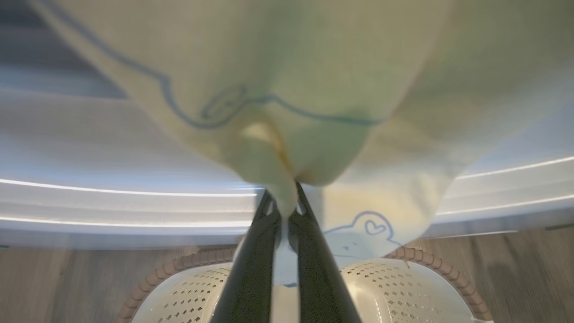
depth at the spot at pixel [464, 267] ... 12.3 inches
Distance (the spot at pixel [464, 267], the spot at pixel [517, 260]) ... 3.7 inches
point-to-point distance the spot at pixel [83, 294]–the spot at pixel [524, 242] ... 26.3 inches
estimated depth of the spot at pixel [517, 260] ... 12.5 inches
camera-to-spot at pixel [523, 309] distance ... 11.6 inches
